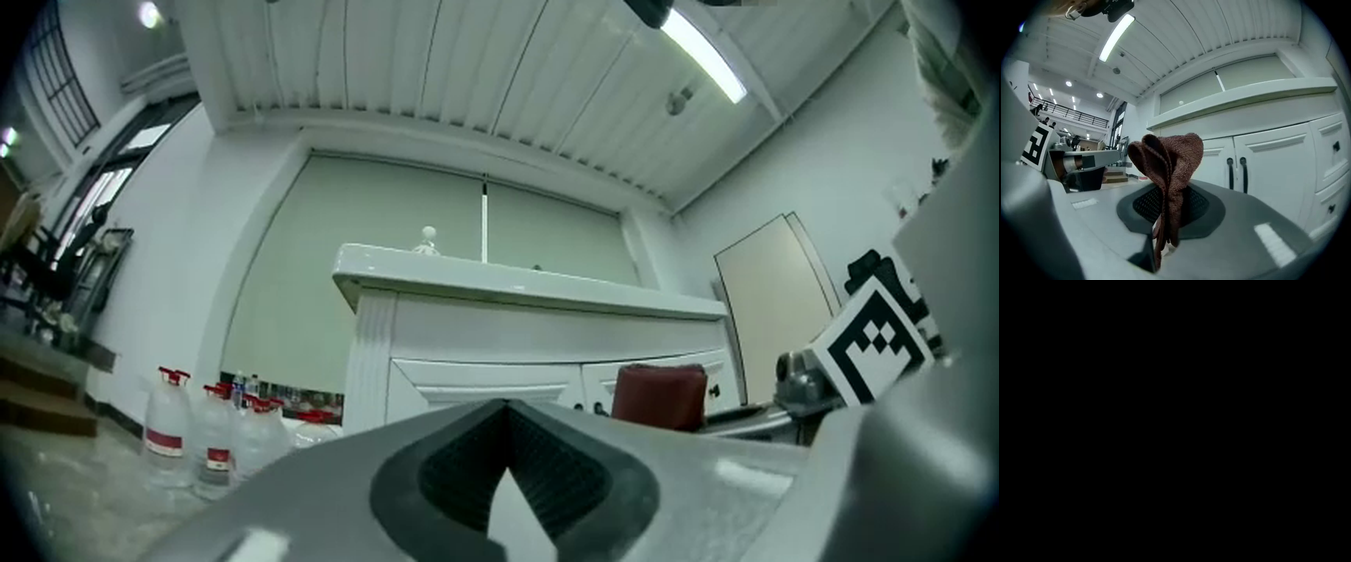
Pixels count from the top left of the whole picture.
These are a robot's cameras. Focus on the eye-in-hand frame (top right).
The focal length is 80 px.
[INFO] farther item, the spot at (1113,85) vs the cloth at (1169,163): the spot at (1113,85)
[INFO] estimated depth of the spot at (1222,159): 0.23 m
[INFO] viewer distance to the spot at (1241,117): 0.22 m
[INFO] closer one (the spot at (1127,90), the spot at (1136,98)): the spot at (1127,90)
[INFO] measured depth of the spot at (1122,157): 2.74 m
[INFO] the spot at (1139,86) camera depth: 2.49 m
